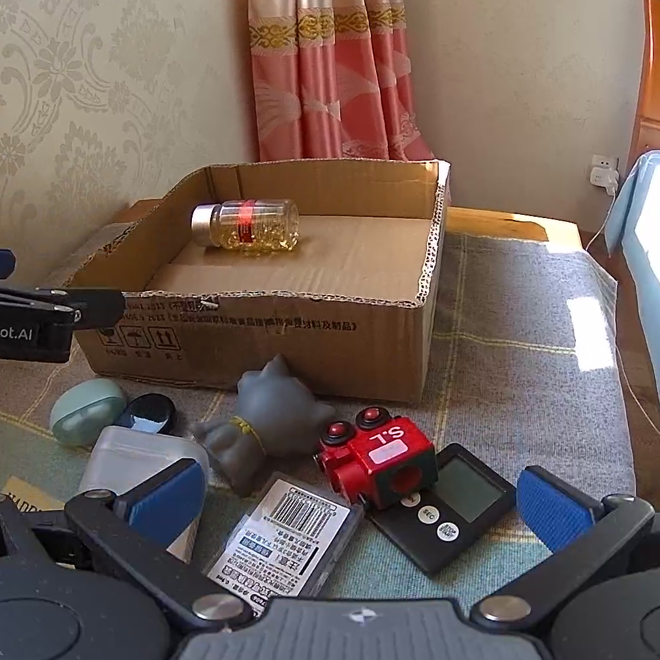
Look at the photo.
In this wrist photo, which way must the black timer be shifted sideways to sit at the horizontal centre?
left

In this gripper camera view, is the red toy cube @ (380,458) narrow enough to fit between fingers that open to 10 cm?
yes

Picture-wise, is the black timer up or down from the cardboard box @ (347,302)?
down

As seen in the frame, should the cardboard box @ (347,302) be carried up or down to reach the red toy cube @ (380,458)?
down

